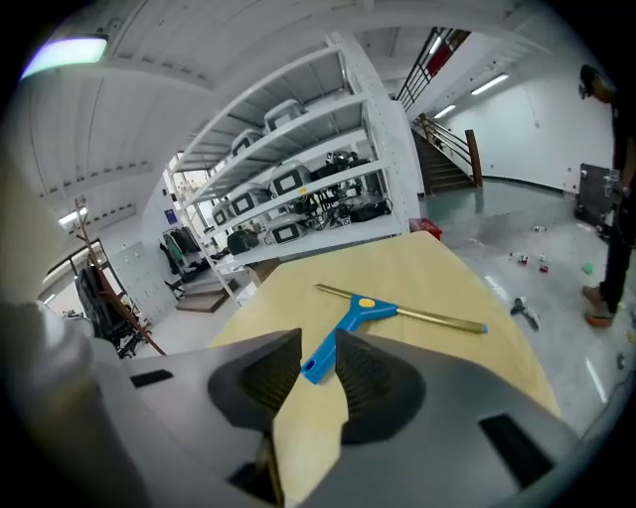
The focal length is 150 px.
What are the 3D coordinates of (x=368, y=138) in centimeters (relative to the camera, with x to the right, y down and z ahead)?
(46.0, -107.9, 112.1)

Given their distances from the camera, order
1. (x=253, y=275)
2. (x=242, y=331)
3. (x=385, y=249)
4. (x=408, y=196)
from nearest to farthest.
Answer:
(x=242, y=331), (x=385, y=249), (x=408, y=196), (x=253, y=275)

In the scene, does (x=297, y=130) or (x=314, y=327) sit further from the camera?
(x=297, y=130)

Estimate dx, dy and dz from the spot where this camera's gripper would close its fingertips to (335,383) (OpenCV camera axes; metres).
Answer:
(0.030, 0.110, 0.051)

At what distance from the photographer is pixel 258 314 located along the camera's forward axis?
0.368 meters

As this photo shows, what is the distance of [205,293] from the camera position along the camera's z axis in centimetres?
246.7

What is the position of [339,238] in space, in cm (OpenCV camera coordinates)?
(15.7, -12.9, 106.9)

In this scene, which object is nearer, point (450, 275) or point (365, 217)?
point (450, 275)

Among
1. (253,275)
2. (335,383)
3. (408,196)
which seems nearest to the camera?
(335,383)

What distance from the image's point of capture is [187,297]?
2.846 metres

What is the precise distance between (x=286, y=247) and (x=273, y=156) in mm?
890

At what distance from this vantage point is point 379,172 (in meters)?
1.240

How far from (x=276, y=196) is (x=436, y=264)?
1214 millimetres

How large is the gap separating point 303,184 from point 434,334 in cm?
118.7

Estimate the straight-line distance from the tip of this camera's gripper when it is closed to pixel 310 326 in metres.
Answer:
0.183

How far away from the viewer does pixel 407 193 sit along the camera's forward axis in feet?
3.735

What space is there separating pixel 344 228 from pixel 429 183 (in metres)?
2.935

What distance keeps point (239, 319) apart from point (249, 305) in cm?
6.3

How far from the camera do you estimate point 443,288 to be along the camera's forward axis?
0.715 feet

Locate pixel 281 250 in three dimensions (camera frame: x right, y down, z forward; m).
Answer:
(-0.309, -0.052, 1.269)

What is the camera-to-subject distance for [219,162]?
4.990ft

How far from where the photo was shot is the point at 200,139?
0.905 meters

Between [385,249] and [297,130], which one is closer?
[385,249]

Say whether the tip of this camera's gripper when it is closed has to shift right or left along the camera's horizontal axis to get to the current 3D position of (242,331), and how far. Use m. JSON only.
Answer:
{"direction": "left", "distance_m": 0.173}

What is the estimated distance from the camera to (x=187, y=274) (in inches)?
134.34

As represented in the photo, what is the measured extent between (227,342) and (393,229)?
1.031m

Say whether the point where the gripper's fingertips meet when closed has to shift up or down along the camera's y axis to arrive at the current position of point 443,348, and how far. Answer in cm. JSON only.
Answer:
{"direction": "down", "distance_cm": 6.2}
